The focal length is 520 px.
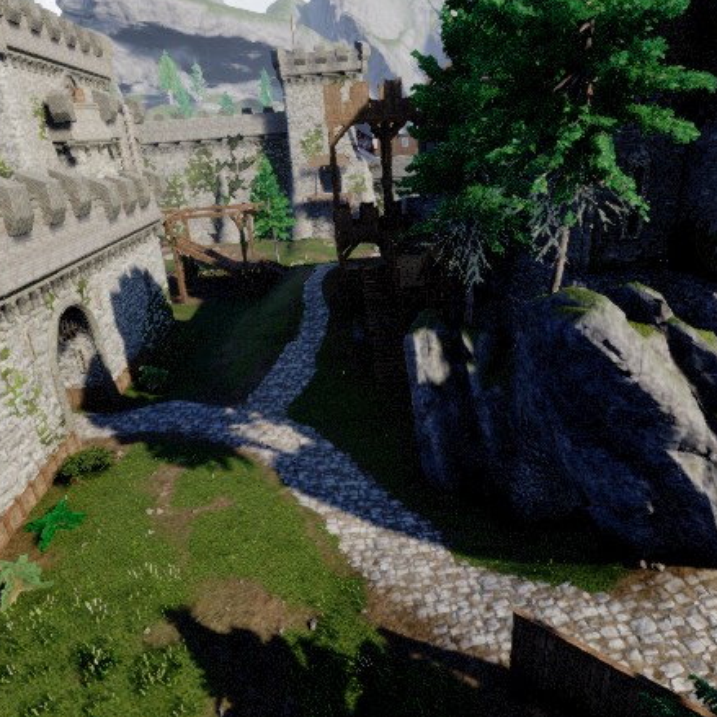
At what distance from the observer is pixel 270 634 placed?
15.0 m

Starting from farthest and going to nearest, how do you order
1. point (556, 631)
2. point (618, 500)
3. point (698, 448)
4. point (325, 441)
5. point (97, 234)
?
point (97, 234) > point (325, 441) > point (618, 500) > point (698, 448) > point (556, 631)

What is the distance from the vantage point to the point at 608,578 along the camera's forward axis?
13953 millimetres

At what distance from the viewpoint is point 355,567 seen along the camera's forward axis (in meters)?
17.0

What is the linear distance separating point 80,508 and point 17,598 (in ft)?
14.8

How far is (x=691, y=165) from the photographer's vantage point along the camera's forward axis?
15.9 metres

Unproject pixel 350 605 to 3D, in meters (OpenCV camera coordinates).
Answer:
(-0.27, 7.28, 15.59)

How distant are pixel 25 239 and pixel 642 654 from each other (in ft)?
81.1

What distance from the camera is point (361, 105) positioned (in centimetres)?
3454

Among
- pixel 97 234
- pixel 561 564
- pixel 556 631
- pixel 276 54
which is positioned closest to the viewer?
pixel 556 631

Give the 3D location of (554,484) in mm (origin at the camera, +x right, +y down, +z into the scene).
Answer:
(6546, 4208, 17861)

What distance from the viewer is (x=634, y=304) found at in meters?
13.8

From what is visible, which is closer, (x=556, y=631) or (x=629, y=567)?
(x=556, y=631)

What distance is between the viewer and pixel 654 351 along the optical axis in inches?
523

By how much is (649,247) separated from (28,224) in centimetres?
2293

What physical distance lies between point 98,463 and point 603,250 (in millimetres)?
21606

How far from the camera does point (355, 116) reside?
3473 centimetres

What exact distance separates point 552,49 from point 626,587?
12802 mm

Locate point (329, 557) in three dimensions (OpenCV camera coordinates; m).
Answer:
(-1.01, 6.65, 17.57)

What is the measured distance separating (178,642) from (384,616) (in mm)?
5821

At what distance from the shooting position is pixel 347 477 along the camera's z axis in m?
21.6

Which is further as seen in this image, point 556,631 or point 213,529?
point 213,529

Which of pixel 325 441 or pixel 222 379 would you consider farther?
pixel 222 379
